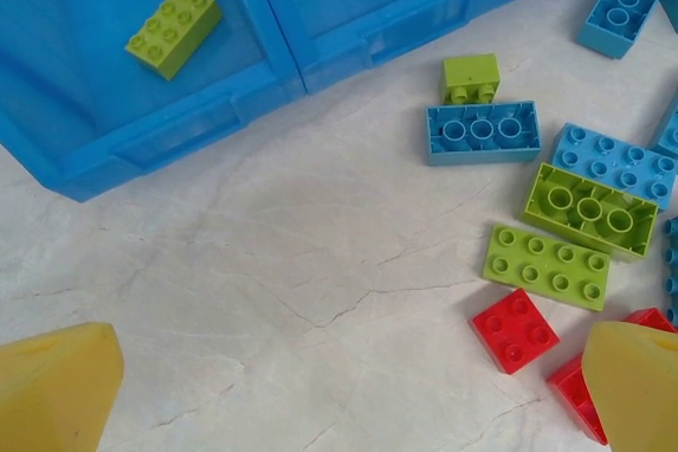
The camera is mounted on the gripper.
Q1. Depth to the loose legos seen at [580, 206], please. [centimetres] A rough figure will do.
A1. 26 cm

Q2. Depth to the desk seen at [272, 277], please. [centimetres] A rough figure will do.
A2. 27 cm

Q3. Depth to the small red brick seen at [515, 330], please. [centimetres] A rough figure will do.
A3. 23 cm

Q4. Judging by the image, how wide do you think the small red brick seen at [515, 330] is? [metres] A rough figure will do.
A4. 0.03 m

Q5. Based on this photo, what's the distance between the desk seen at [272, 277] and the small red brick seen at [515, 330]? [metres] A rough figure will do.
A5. 0.14 m

